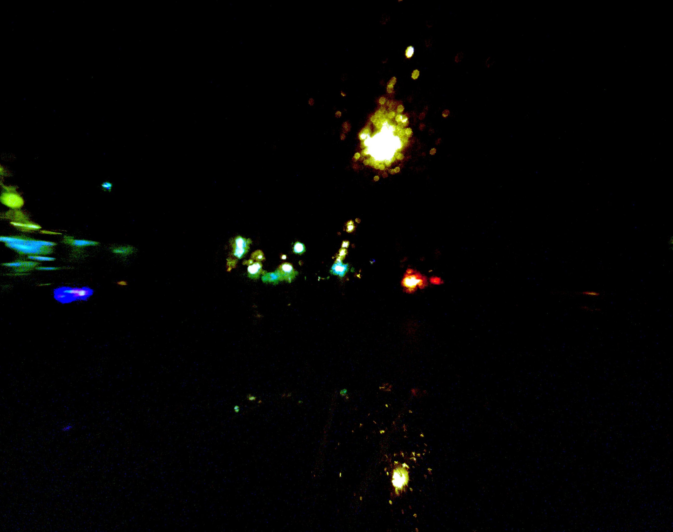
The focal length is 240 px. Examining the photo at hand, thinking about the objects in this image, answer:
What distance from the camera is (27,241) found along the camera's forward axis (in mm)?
3738

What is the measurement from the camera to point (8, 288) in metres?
3.77

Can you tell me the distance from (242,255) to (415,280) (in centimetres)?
1332

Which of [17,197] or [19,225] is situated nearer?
[17,197]

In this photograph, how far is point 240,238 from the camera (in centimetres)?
2135

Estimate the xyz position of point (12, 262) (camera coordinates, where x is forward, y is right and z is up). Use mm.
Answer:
(3972, -5472, 98)

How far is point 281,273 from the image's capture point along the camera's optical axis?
23.8m

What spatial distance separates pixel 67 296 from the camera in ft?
15.2

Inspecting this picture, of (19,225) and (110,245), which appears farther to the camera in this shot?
(110,245)

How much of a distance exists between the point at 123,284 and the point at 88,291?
0.95 m

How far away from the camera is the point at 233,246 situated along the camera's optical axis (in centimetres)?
2136

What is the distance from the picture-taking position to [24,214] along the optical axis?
136 inches

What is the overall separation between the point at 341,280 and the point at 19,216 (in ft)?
89.7

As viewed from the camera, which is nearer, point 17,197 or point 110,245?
point 17,197

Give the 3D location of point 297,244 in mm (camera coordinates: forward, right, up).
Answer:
(24989, -4211, 2533)

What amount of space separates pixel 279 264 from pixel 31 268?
1980cm

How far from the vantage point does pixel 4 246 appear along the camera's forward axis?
143 inches

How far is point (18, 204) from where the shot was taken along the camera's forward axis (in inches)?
138

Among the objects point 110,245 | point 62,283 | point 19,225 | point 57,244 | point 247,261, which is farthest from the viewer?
point 247,261

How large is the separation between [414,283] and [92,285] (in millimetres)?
8631

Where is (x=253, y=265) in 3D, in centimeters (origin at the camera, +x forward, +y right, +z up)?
(2177, -779, 32)

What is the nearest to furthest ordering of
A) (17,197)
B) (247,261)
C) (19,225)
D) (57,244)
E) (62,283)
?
(17,197), (19,225), (57,244), (62,283), (247,261)

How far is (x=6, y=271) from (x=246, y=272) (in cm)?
1809
